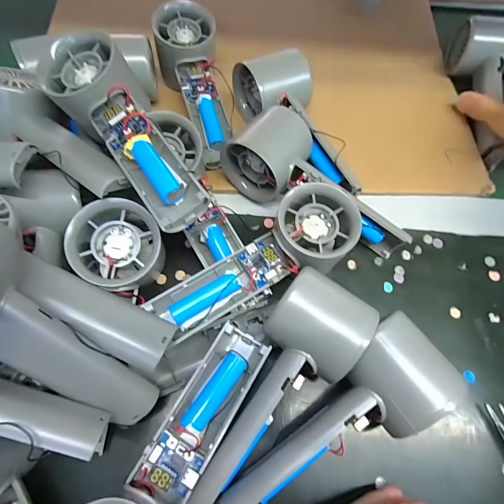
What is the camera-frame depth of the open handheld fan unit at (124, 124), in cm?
22.2
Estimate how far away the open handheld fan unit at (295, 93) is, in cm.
28.8
